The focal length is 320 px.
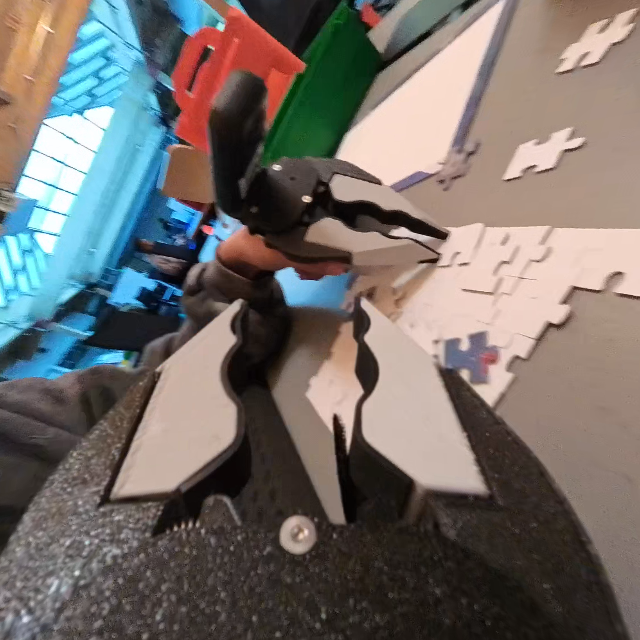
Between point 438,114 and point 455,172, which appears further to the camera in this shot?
point 438,114

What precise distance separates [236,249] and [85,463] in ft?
0.961

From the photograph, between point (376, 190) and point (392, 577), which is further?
point (376, 190)

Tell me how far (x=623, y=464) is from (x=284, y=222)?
234 millimetres

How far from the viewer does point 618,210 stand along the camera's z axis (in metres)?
0.165

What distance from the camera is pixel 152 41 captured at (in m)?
5.044

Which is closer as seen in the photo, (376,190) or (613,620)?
(613,620)

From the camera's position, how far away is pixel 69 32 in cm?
376.5

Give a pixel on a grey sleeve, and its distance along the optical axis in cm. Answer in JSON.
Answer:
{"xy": [49, 405], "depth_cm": 36.8}

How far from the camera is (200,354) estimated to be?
96 mm

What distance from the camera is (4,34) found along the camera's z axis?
3561mm

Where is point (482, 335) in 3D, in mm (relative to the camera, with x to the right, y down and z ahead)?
(96, 10, 192)

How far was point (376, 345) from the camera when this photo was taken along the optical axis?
10.4 centimetres

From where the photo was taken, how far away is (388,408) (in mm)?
79

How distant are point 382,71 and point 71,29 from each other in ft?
17.642

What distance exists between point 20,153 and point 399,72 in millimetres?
5476

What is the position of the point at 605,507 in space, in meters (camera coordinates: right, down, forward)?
(0.106, 0.071, 0.121)

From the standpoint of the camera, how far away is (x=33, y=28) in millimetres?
3647
